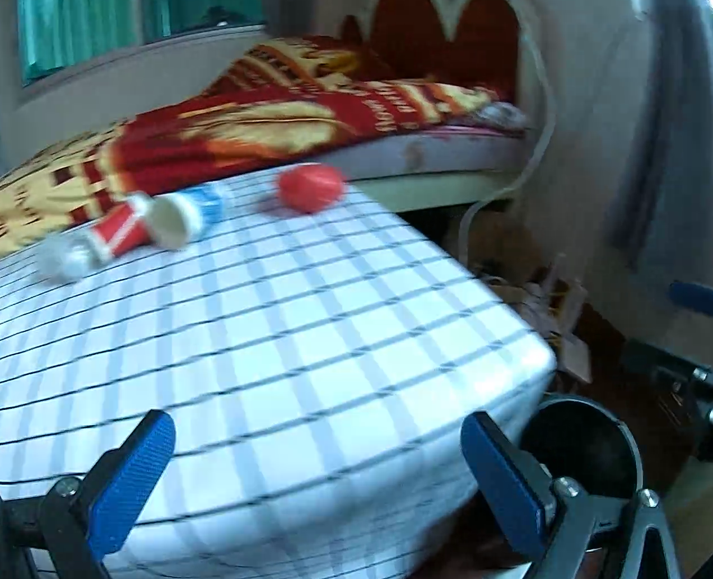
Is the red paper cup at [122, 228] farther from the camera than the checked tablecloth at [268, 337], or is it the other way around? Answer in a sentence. Looking at the red paper cup at [122, 228] and the checked tablecloth at [268, 337], the one further back is the red paper cup.
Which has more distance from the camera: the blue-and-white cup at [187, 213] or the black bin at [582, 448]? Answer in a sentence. Of the black bin at [582, 448] and the blue-and-white cup at [187, 213], the camera is farther from the black bin.
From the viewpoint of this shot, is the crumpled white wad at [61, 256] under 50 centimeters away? yep
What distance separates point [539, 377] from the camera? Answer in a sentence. The camera depth at point [539, 377] is 21.8 centimeters.
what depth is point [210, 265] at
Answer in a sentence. In this image, the depth of point [210, 265] is roughly 32.3 centimeters.
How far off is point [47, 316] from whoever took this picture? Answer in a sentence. The range from the camera to point [47, 316] is 26.0 centimeters.
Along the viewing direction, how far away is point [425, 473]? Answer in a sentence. The estimated depth of point [425, 473] from the camera is 19.2 centimeters.
